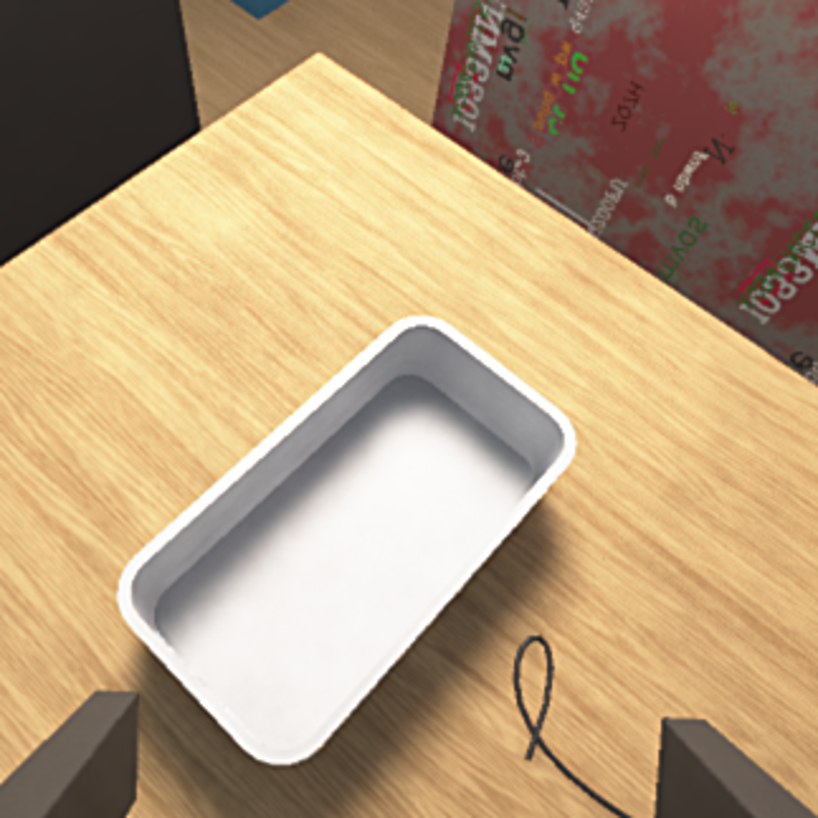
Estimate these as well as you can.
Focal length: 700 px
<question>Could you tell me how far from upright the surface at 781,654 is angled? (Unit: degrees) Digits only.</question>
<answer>90</answer>
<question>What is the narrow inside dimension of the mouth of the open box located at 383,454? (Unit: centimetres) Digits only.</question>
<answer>11.4</answer>
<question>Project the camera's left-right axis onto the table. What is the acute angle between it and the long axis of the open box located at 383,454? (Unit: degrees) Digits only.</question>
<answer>49</answer>
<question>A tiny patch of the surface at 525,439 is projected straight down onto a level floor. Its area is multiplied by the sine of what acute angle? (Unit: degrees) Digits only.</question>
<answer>1</answer>
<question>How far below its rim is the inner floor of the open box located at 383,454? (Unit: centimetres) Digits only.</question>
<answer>5.6</answer>
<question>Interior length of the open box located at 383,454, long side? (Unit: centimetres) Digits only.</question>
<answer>22.5</answer>
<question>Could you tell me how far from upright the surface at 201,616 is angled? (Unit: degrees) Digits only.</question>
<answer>90</answer>
